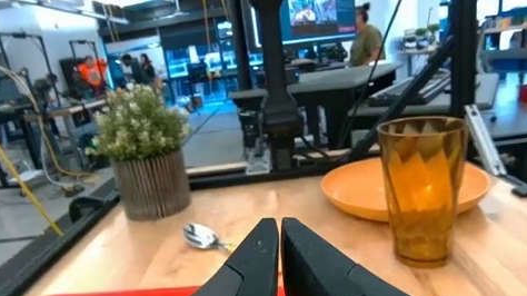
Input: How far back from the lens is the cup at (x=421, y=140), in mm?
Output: 355
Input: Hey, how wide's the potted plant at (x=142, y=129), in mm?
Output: 142
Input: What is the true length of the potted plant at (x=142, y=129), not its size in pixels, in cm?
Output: 24.2
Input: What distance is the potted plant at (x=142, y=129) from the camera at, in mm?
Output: 601
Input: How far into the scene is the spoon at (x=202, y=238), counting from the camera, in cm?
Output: 53.4
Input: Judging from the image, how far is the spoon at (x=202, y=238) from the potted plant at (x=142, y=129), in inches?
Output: 8.4
